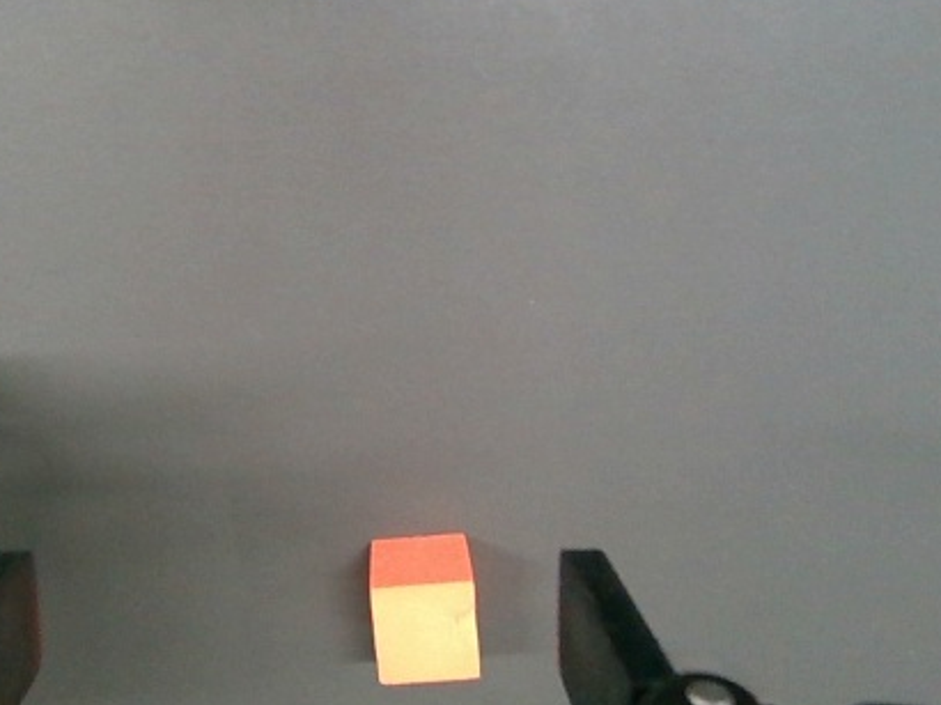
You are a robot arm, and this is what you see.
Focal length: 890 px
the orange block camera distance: 522 millimeters
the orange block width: 59 millimeters
